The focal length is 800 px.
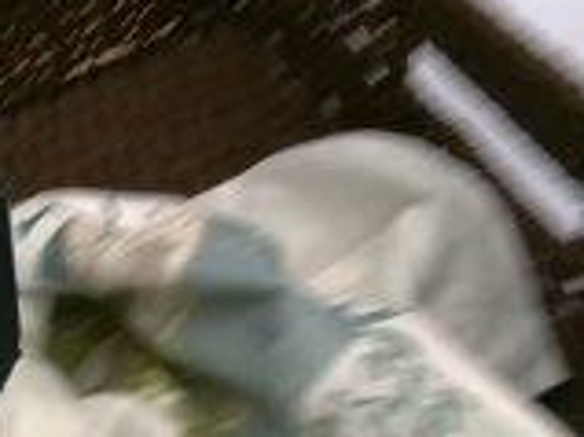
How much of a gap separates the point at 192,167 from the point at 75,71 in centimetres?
8.8

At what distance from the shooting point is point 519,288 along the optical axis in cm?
26.1

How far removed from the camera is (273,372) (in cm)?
21.9

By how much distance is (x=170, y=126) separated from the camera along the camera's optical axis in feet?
1.180

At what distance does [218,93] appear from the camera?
0.371m

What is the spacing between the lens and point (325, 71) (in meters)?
0.340

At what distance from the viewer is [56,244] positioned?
0.251m

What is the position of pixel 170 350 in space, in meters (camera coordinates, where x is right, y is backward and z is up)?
(-0.037, -0.239, -0.039)

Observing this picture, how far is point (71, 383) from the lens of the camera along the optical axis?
24.8cm

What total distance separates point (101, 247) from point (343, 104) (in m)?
0.136

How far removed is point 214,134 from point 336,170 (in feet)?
0.322

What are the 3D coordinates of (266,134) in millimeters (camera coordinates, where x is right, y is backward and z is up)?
(-12, -353, 38)

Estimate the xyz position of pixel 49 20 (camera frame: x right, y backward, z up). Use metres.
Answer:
(-0.115, -0.364, 0.093)

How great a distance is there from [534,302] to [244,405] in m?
0.099

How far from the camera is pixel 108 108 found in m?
0.371

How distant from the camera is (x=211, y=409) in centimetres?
23.4
